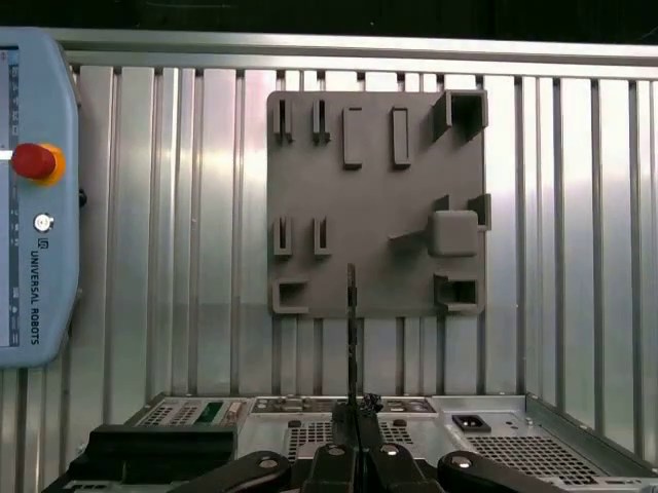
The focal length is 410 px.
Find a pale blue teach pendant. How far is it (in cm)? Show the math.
Position in the image: (31, 204)
Edges: (40, 30), (40, 366)
Apparent span = 366 - 30 = 336 px
Actual span ≈ 29.0 cm
Distance from the camera = focal length · actual span / apparent span = 410 · 29.0 / 336 = 35.4 cm
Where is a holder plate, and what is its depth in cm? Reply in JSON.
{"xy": [371, 196], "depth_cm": 39.0}
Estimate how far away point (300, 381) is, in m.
0.388
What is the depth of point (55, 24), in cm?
119.2
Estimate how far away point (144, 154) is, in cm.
38.9
